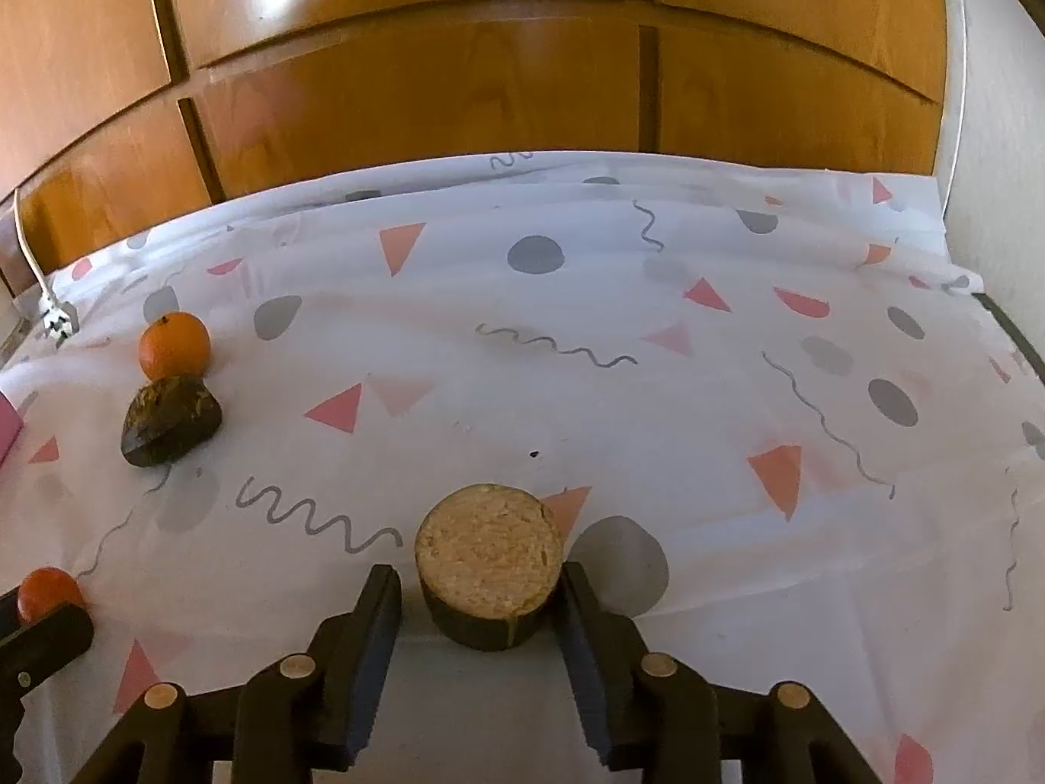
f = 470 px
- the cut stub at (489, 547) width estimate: 3.3 centimeters.
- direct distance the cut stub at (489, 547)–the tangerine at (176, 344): 18.1 centimeters.
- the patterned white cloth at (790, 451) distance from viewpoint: 14.0 centimeters.
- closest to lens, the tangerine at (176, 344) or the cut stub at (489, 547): The cut stub.
